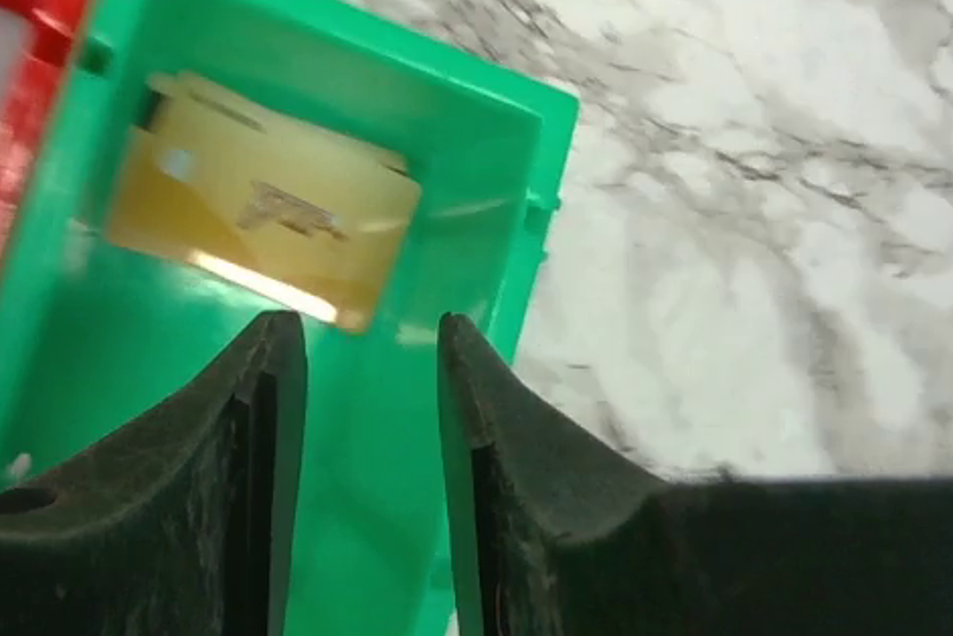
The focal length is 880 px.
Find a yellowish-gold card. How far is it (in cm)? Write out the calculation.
Location: (260, 199)
Edges: (233, 281), (293, 118)
Size in the image = sqrt((293 - 233)^2 + (281 - 118)^2) = 174 px
Physical size ≈ 5.6 cm
Distance = focal length * physical size / size in the image = 880 * 5.6 / 174 = 28.3 cm
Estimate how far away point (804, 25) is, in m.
0.355
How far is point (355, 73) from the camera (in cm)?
24.0
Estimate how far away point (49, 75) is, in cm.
20.1
